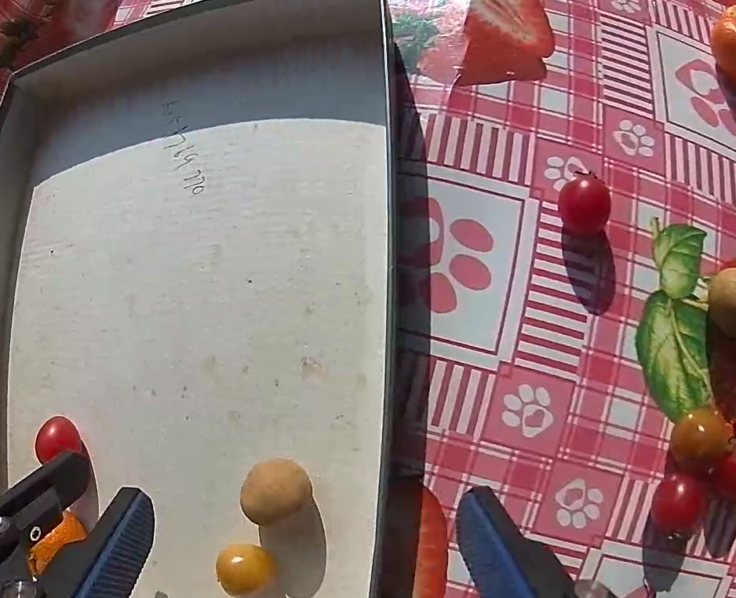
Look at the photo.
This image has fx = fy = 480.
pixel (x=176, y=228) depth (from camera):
19.5 centimetres
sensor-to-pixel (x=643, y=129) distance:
17.9 centimetres
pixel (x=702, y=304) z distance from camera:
16.1 centimetres
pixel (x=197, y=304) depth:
18.6 centimetres
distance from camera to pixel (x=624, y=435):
15.6 centimetres
